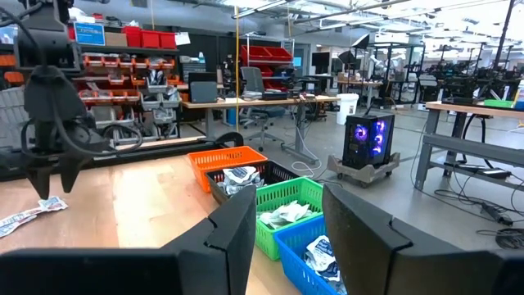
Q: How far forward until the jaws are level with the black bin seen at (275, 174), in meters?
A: about 0.406m
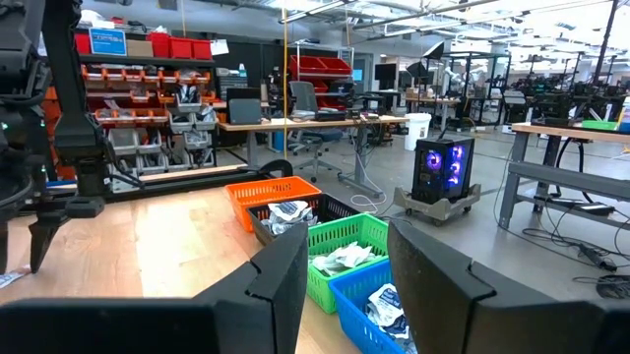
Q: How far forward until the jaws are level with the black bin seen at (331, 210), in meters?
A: about 0.405m
